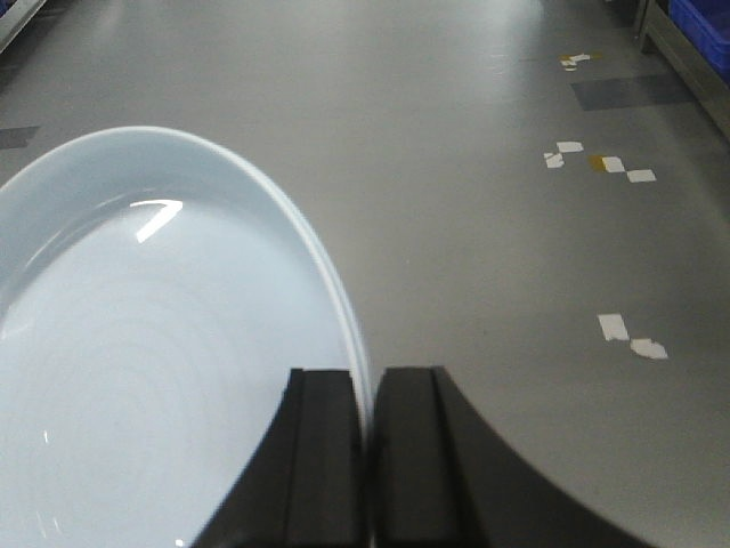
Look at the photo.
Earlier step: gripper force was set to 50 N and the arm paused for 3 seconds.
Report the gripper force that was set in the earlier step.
50 N
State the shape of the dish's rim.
Round and curved
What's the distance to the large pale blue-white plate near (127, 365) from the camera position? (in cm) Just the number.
16.2
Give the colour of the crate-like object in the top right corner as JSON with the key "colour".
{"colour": "blue"}
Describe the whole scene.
A large, glossy dish fills the lower left of the view, with dark gripper fingers at its edge. Behind it is a smooth grey surface with small pale patches on the right side. Part of a coloured container shows in the top right corner.
